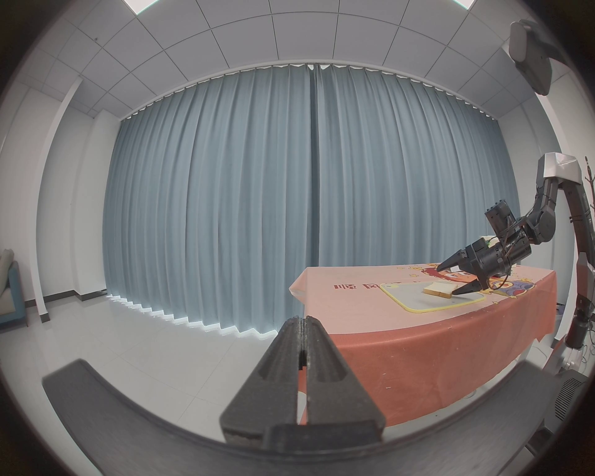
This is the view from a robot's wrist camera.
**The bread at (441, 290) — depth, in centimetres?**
It's 30.8 cm away.

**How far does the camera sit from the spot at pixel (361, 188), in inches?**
Approximately 49.3 in.

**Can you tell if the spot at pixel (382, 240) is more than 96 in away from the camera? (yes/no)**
no

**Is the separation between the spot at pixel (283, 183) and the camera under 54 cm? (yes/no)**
no

